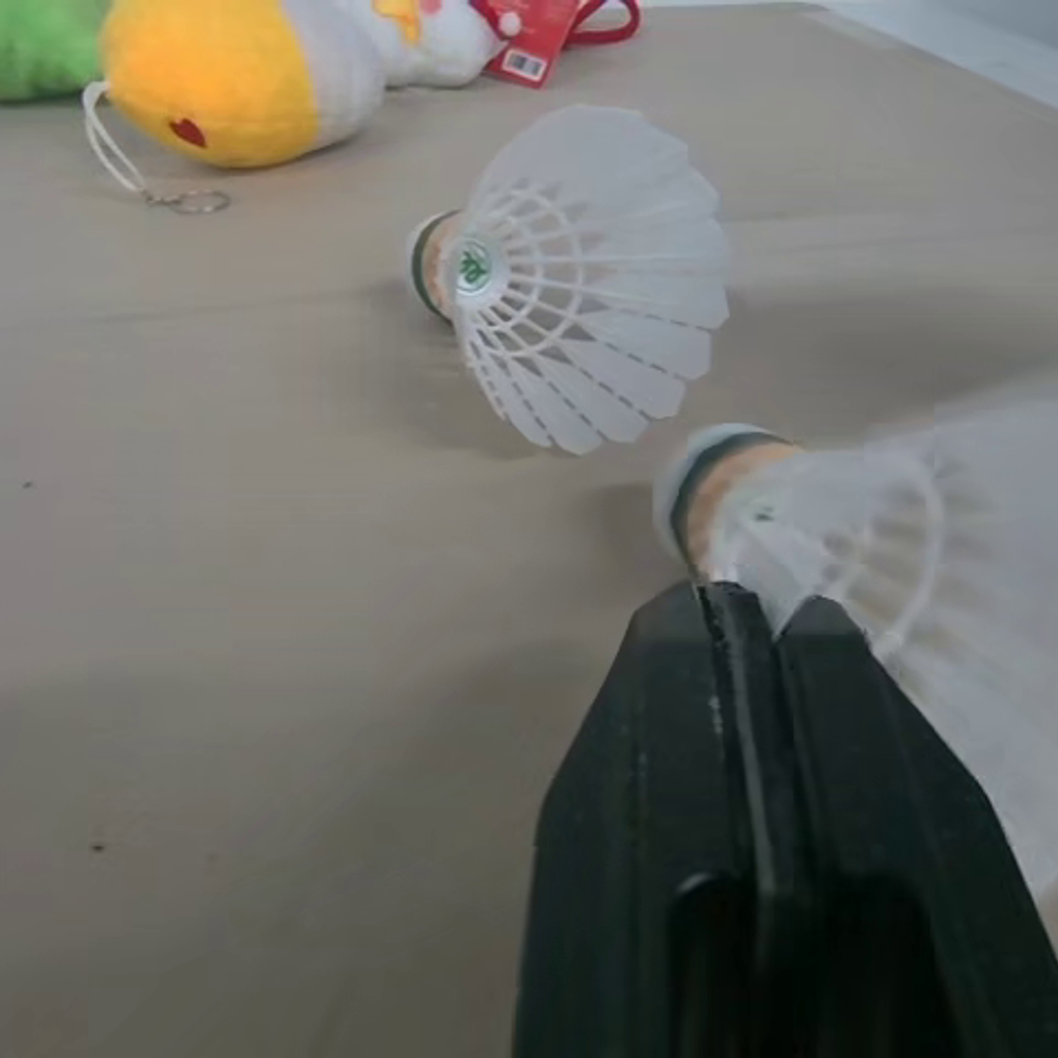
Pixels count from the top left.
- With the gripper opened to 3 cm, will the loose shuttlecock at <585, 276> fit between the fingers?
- No.
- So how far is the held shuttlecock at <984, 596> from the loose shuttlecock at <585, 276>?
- 10.3 cm.
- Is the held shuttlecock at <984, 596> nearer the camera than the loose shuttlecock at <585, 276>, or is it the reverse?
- The held shuttlecock.
